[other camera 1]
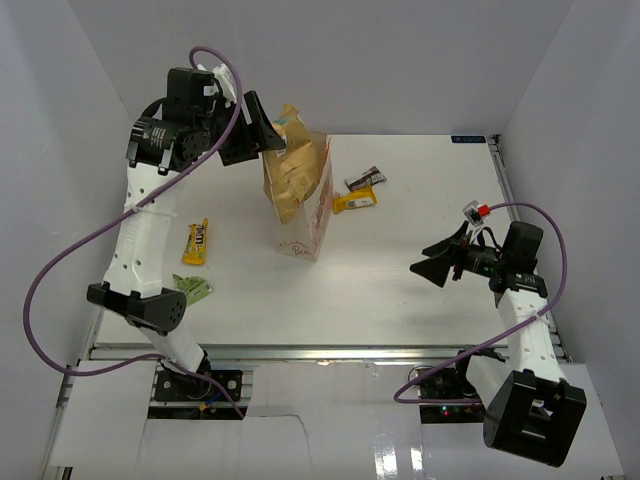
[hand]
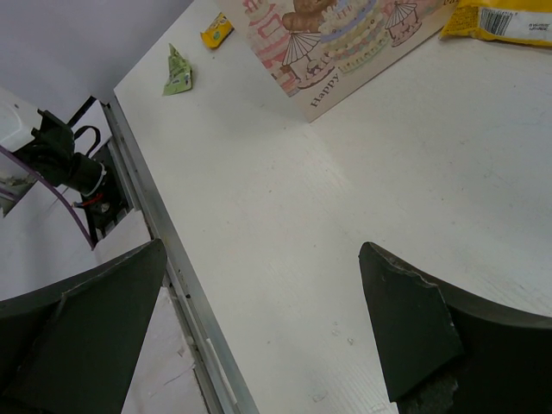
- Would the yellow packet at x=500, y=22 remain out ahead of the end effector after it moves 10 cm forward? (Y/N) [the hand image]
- Y
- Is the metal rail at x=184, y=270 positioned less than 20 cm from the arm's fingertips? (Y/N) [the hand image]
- N
